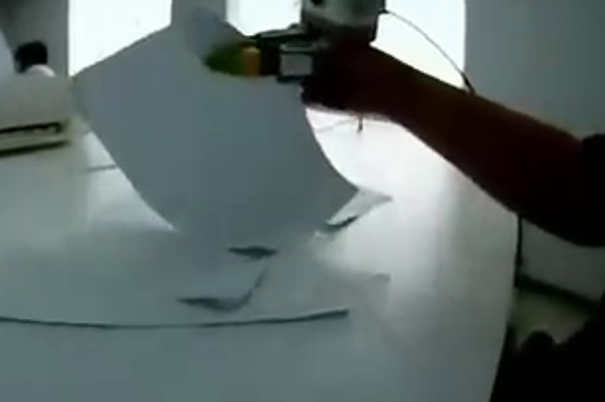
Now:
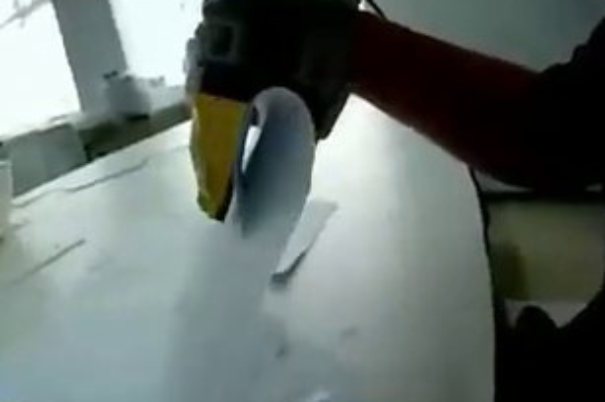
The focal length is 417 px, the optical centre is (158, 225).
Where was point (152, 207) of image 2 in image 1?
hidden
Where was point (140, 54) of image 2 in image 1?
hidden
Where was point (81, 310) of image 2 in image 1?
[138, 204]
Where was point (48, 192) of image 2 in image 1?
hidden
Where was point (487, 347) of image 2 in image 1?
[496, 332]
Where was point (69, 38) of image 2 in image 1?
[178, 1]
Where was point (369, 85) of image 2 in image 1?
moved
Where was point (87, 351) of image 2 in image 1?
[137, 231]
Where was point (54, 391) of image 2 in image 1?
[97, 250]
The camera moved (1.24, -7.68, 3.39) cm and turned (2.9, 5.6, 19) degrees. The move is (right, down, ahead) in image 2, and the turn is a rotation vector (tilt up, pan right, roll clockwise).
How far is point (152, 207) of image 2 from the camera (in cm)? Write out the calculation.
Match in image 1: hidden, so can't triangulate
Depth ~ 73.6 cm
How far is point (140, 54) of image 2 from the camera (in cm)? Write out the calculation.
Match in image 1: hidden, so can't triangulate
Depth ~ 292.9 cm
